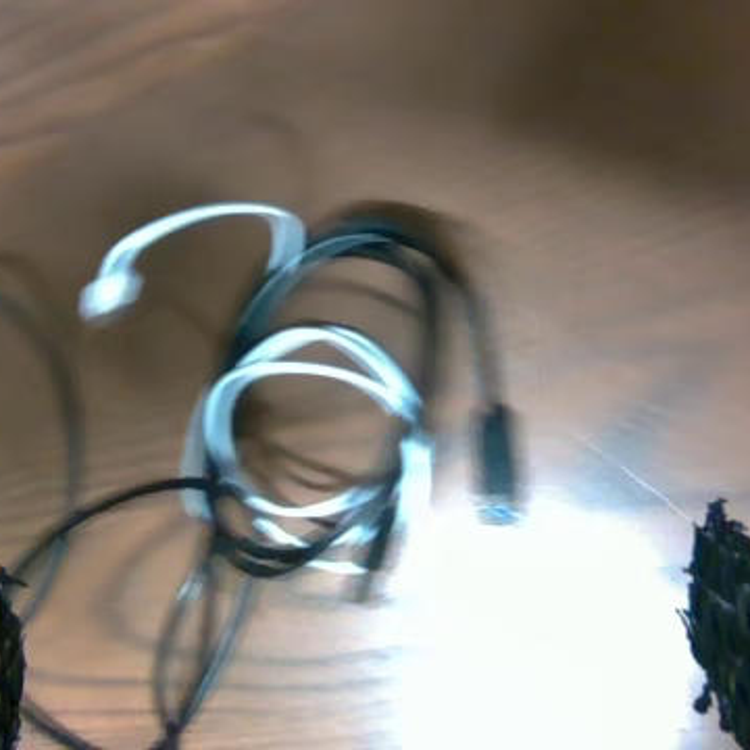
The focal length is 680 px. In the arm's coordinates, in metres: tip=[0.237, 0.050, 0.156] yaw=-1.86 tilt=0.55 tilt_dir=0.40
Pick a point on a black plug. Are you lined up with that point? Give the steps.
Black plug: at (498, 482)
Where the gripper would land: (494, 459)
Gap right in the picture ≈ 0.001 m
Gap up in the picture ≈ -0.008 m
Picture right, in the arm's axes = (cos(yaw), sin(yaw)) = (cos(-1.86), sin(-1.86)) = (-0.285, -0.958)
Picture up, in the arm's axes = (-sin(yaw), cos(yaw)) = (0.958, -0.285)
Move = gap right * picture right + gap up * picture up = 0.001 * (-0.285, -0.958) + (-0.008) * (0.958, -0.285) = (-0.008, 0.001) m
Goal = tip + move = (0.237, 0.050) + (-0.008, 0.001) = (0.229, 0.051) m
Length of the move = sqrt((-0.008)^2 + 0.001^2) = 0.008 m
Lined up (within 0.02 m)? 0.008 < 0.02, so yes
